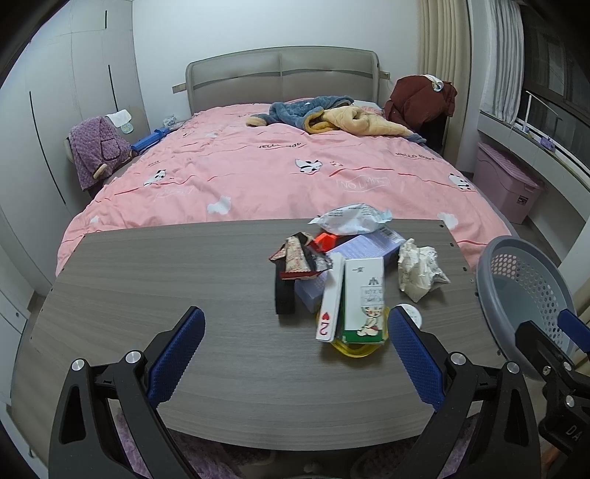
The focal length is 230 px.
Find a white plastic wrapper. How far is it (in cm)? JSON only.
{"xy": [350, 219], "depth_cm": 29.5}
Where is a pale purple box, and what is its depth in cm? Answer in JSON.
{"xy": [363, 247], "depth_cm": 26.5}
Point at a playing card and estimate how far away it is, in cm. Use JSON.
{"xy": [327, 300], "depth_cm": 20.4}
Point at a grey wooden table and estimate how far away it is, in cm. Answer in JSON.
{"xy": [148, 295], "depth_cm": 26.2}
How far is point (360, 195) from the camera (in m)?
0.522
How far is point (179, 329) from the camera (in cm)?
8.5
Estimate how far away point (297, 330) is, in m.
0.229
